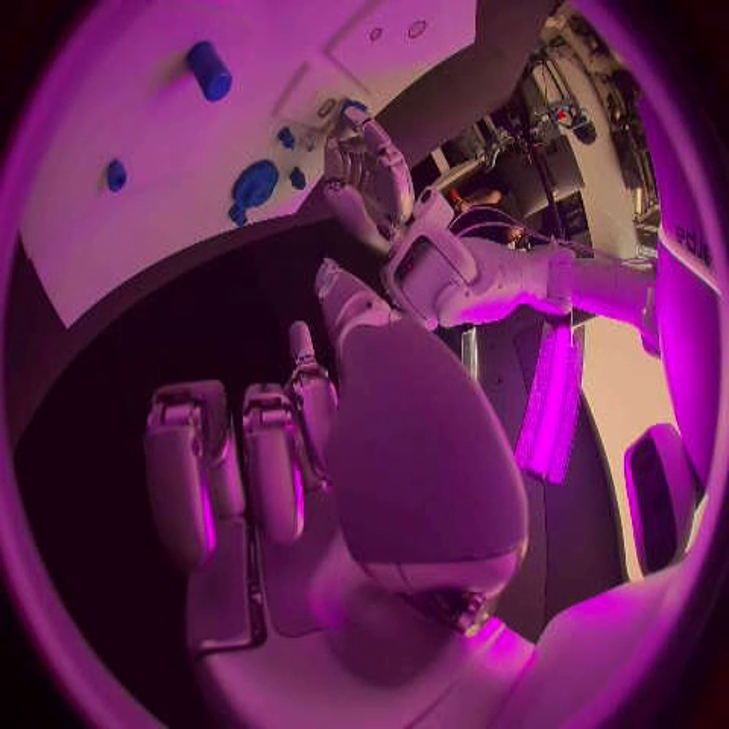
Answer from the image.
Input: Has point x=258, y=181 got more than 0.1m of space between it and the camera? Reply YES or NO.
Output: YES
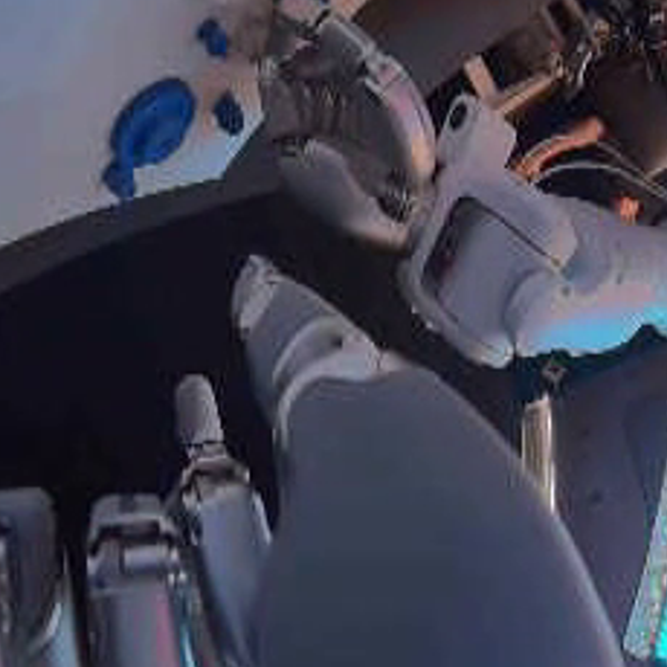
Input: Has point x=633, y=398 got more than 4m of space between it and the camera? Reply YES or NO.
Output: NO
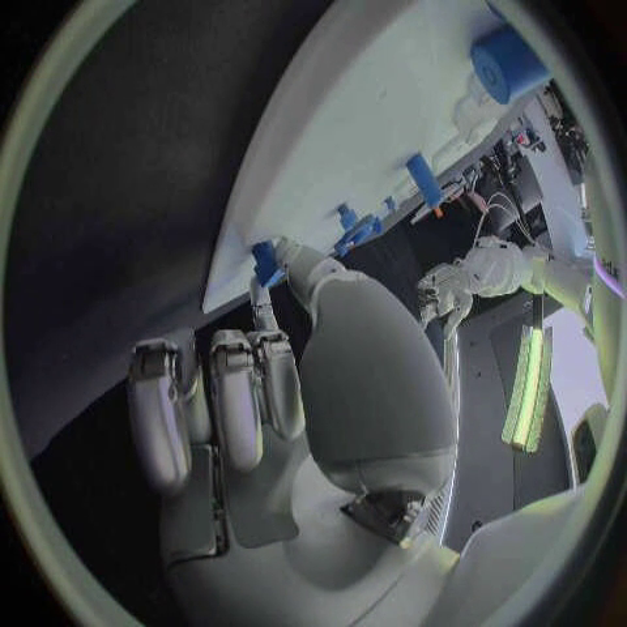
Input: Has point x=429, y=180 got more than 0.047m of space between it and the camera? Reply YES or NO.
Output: YES
